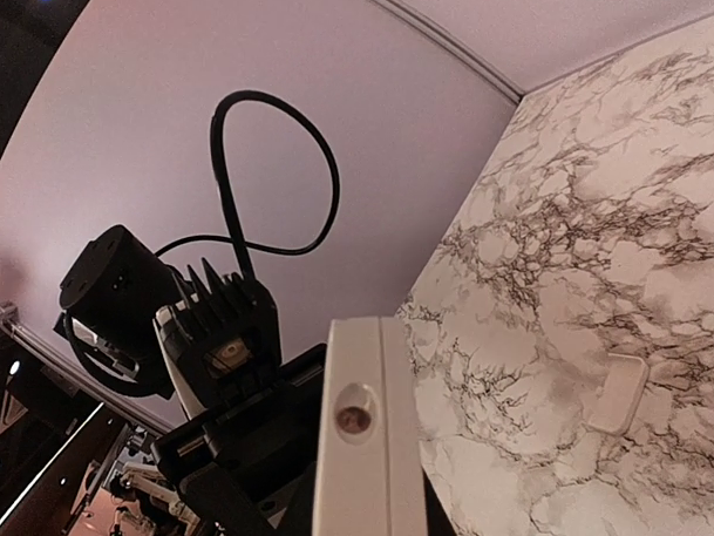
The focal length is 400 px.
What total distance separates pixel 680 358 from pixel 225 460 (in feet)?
0.89

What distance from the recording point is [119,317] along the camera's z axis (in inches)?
7.05

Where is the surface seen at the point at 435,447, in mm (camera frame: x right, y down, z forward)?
(84, 190, 396)

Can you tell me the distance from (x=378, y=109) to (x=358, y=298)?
0.38 m

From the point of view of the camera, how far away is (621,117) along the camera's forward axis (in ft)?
1.27

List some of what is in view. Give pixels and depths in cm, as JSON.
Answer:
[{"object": "small white cover plate", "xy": [619, 394], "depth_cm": 23.2}]

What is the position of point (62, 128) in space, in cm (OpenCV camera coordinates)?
(-61.6, -29.4, 65.8)

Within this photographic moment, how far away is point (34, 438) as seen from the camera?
3.44m

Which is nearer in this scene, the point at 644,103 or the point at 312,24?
the point at 644,103

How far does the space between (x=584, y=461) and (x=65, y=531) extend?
4075mm

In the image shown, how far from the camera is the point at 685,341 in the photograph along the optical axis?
0.20 metres

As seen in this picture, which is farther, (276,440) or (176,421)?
(176,421)

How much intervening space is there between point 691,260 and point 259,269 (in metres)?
0.68

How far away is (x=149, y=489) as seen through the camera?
3.822 feet

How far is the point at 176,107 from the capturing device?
69.7 centimetres

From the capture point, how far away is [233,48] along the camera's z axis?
0.70m

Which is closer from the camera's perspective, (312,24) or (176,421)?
(312,24)

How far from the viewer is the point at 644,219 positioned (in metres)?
0.29
